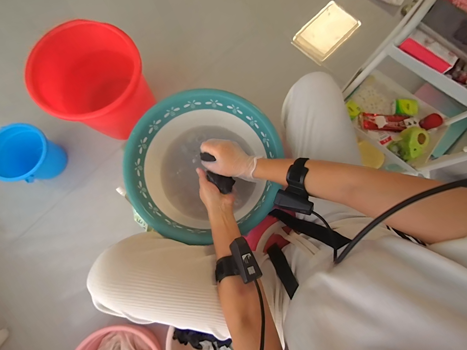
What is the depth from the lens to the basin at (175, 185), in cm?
57.8
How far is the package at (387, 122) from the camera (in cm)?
65.0
